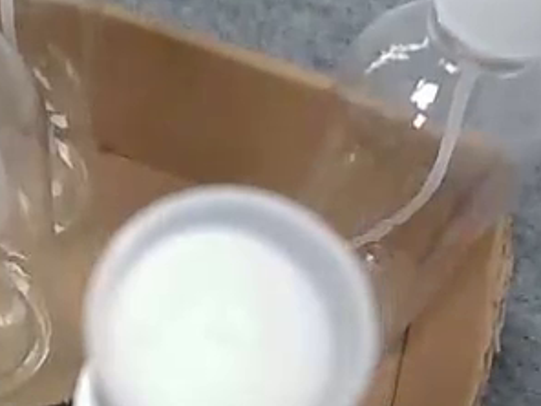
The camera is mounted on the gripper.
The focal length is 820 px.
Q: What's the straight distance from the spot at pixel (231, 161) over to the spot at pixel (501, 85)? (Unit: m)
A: Estimated: 0.102 m.
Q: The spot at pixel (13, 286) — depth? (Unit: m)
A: Depth: 0.210 m.
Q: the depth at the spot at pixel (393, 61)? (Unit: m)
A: 0.154 m.
